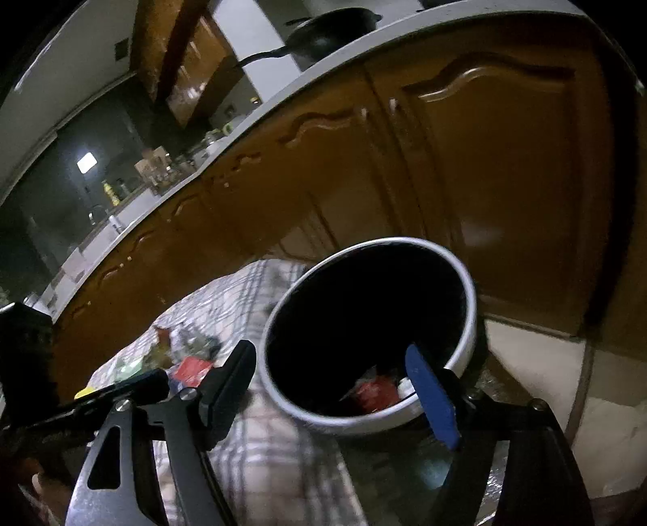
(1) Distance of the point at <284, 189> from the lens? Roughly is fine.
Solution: Around 34in.
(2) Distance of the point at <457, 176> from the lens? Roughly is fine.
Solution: Around 16in.
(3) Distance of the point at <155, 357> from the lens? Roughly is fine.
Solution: Around 11in.
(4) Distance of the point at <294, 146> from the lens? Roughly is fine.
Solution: Around 26in.
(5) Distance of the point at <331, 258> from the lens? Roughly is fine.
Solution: Around 12in.
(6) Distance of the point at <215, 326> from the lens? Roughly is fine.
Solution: Around 14in.
